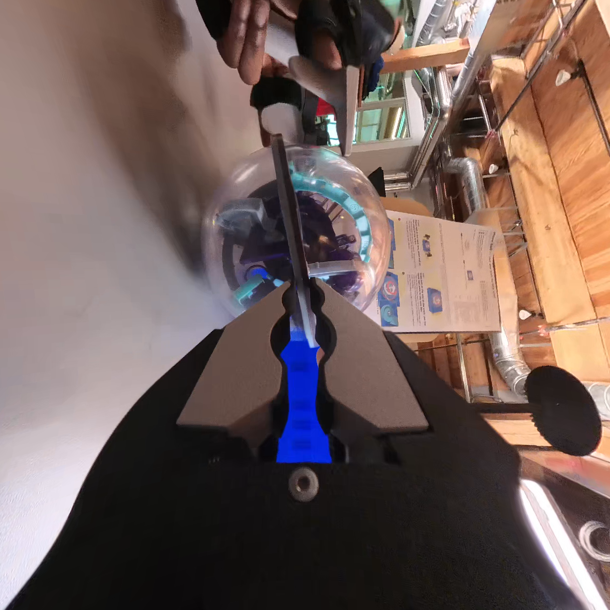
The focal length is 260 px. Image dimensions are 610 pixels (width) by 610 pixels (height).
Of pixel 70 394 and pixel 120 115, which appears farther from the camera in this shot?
pixel 120 115

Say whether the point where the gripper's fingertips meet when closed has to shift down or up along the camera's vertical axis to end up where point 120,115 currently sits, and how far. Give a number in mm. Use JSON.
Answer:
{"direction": "up", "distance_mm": 87}

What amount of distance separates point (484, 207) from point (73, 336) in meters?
4.142

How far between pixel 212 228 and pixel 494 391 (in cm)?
468.5

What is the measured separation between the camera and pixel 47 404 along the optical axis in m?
0.097

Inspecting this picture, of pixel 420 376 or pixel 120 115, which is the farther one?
pixel 120 115

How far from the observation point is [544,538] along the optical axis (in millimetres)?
376

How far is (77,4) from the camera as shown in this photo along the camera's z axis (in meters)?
0.116

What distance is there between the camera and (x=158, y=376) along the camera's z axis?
15.7 cm

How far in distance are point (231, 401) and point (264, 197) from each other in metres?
0.122

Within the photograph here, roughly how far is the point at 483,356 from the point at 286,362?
5041 millimetres

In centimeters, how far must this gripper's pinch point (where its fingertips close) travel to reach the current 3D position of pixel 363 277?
3.9

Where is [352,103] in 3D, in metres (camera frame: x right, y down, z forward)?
(0.039, -0.165, 0.209)

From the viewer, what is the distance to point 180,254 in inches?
7.38

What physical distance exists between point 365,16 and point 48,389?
0.380 metres

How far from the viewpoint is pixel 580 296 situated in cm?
262.6

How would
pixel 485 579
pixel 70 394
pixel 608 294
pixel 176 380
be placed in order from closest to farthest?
pixel 485 579, pixel 176 380, pixel 70 394, pixel 608 294

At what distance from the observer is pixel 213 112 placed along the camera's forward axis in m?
0.251

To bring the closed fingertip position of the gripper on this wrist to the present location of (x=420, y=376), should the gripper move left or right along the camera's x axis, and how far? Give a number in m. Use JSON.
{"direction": "right", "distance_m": 0.035}

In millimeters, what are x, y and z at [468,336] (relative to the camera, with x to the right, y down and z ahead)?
(2822, 545, 4410)

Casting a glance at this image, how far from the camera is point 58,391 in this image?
0.331ft

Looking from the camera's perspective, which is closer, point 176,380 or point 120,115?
point 176,380

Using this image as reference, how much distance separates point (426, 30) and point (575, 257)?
4338 mm

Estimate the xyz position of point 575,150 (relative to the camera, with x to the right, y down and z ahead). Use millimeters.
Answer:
(2881, -1641, 2723)

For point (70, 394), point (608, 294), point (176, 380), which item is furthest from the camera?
point (608, 294)

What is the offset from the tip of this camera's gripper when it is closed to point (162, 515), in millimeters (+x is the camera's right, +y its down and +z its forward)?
(-25, 52, -107)

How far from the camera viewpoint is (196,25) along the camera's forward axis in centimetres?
22.5
